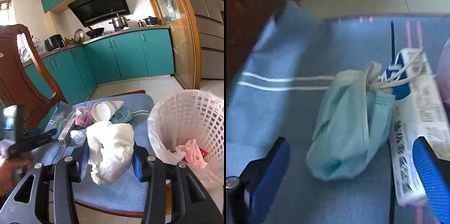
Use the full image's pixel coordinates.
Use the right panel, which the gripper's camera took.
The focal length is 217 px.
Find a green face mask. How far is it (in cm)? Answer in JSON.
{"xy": [348, 136], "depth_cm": 13.1}
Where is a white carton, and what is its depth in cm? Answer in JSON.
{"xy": [424, 126], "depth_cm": 13.8}
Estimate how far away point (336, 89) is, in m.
0.156
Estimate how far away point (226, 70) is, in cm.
15.0
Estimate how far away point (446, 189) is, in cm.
7.0
